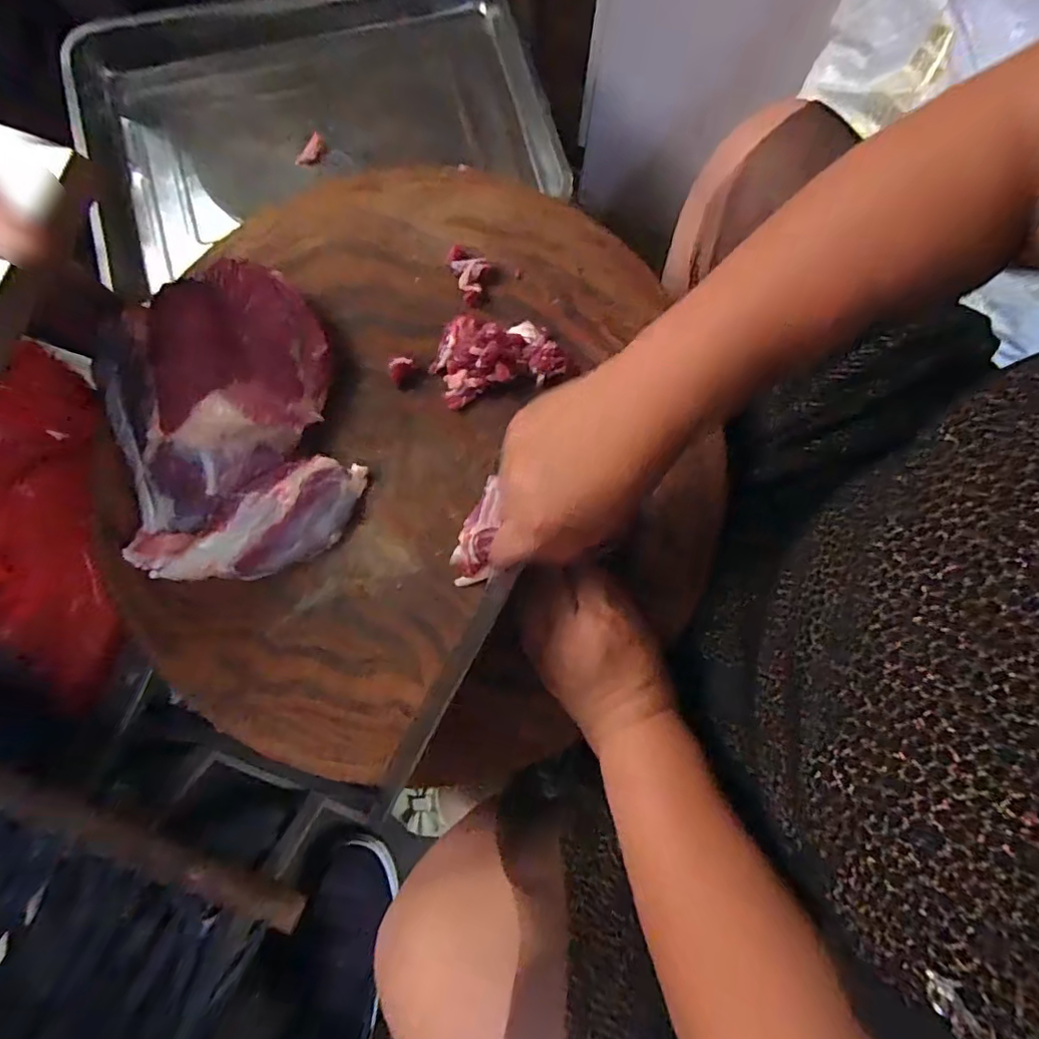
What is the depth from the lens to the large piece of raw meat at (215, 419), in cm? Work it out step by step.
Edge pixels: (230, 258), (230, 580)
Physical size parallel to the image plane ≈ 22.5 cm
Apparent size = 580 − 258 = 322 px
Focal length ≈ 560 px
Distance = focal length × physical size / apparent size = 560 × 22.5 / 322 = 39.1 cm
